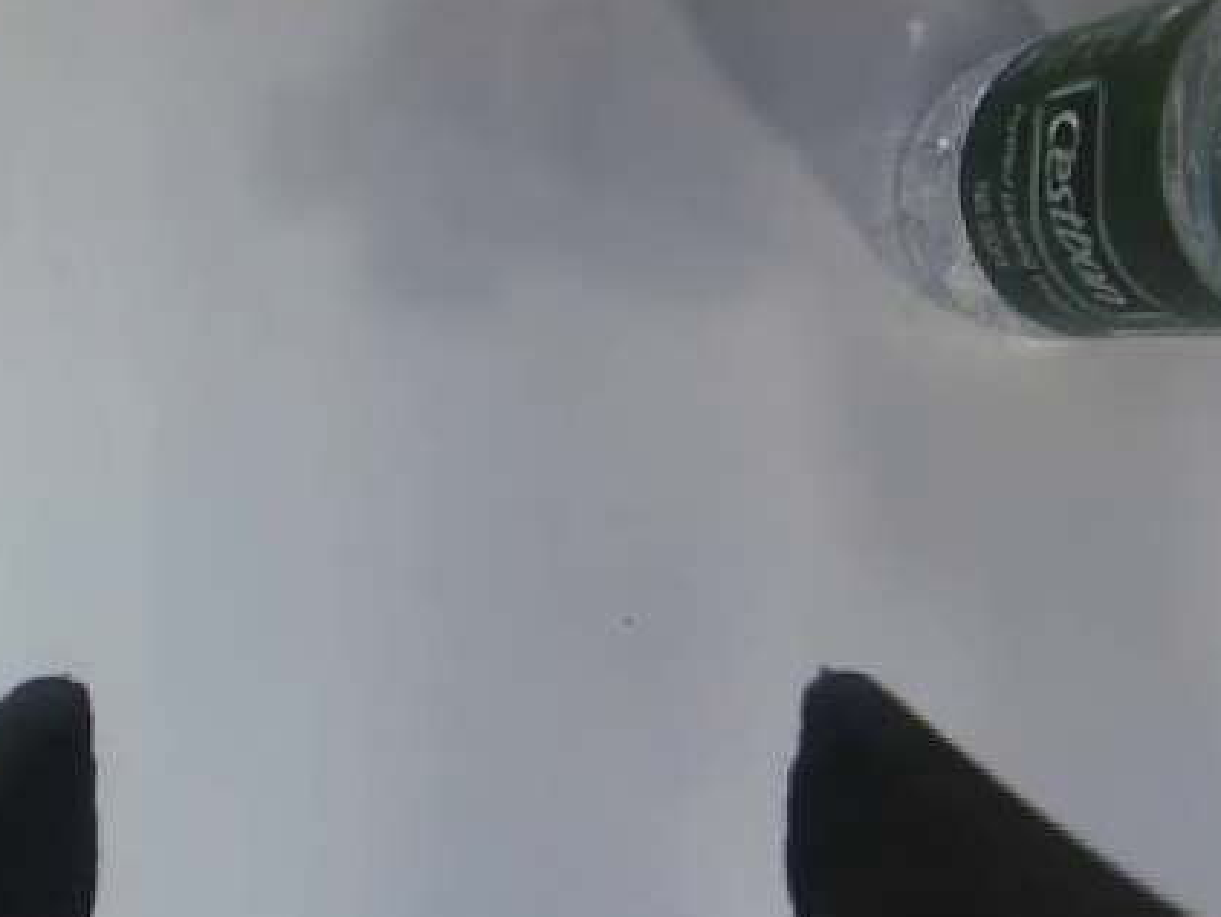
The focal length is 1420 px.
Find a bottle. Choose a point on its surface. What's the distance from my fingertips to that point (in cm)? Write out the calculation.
Where the fingertips would meet: at (446, 780), depth ≈ 12.0 cm
Bottle: at (1135, 175), depth ≈ 22.7 cm
Forward = object depth - fingertip depth = 22.7 - 12.0 = 10.7 cm
Right of the fingertips ≈ 11.1 cm
Down from the fingertips ≈ -6.8 cm
Straight-line distance = √(forward² + right² + down²) = √(10.7² + 11.1² + (-6.8)²) = 16.9 cm
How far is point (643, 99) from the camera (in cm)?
28.5
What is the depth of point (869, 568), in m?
0.30
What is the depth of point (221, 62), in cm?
26.8
